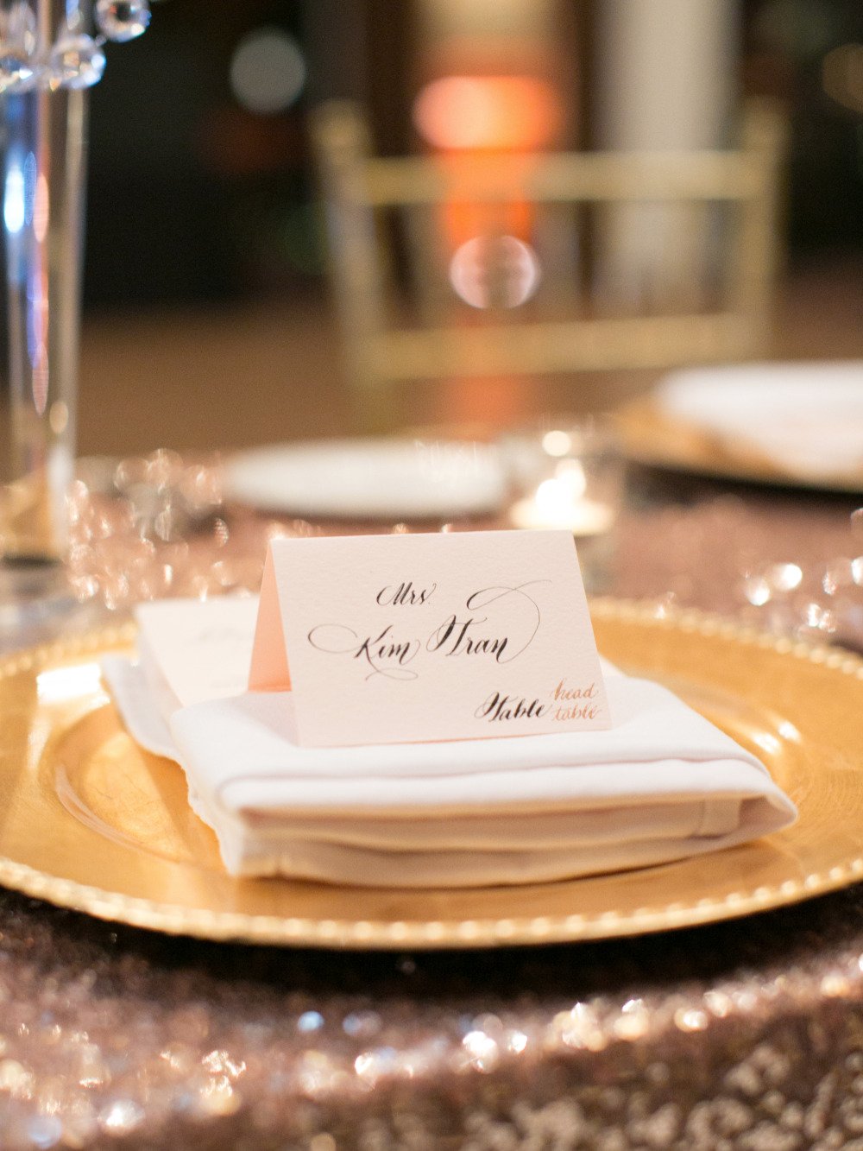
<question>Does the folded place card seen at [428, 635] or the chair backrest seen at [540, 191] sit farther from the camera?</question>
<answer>The chair backrest</answer>
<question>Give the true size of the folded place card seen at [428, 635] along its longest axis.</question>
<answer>9.9 cm</answer>
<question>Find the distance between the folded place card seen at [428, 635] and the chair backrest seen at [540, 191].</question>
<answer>103.6 cm</answer>
